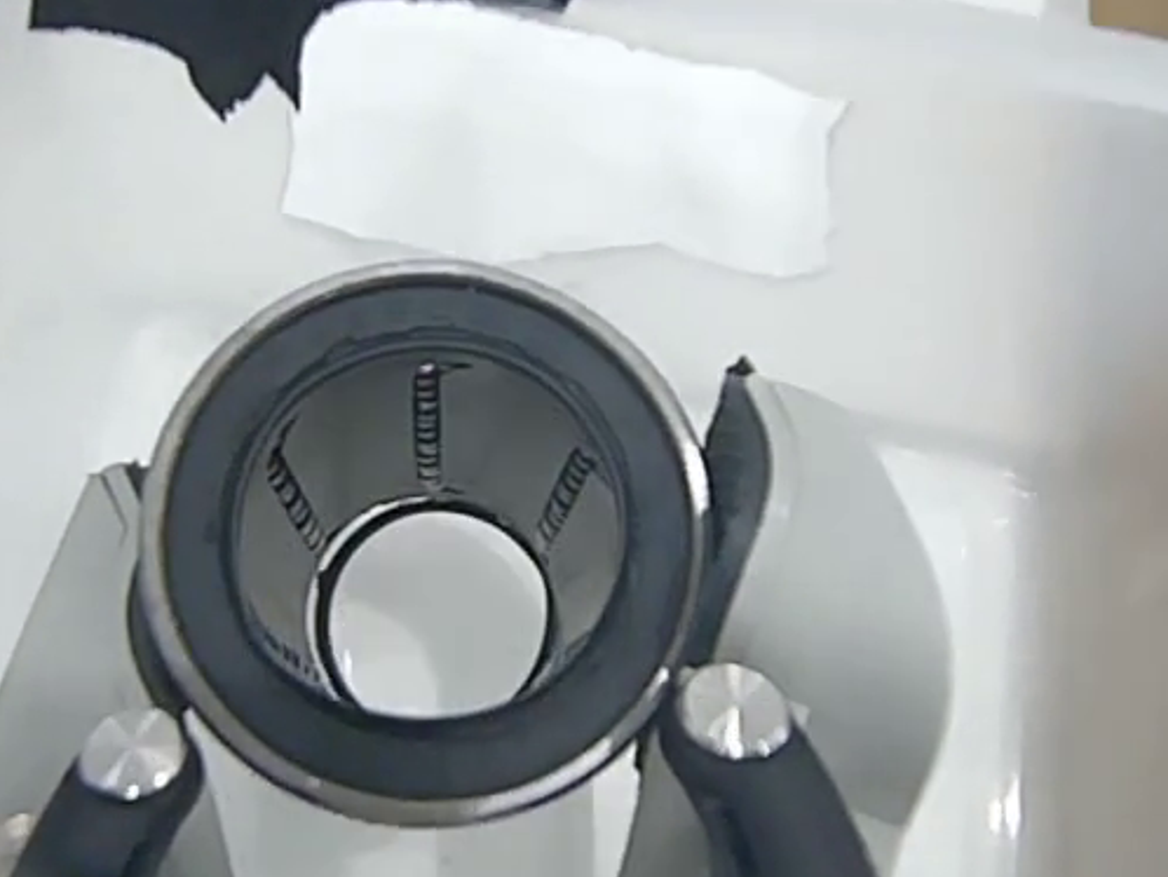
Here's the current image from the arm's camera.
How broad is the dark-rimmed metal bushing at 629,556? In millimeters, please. My estimate is 51 mm.
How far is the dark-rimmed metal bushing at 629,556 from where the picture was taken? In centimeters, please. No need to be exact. 10 cm from the camera.
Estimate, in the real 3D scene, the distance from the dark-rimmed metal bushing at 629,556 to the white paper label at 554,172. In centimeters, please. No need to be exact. That's roughly 7 cm.
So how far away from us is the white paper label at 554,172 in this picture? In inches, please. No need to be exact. 6 in from the camera.
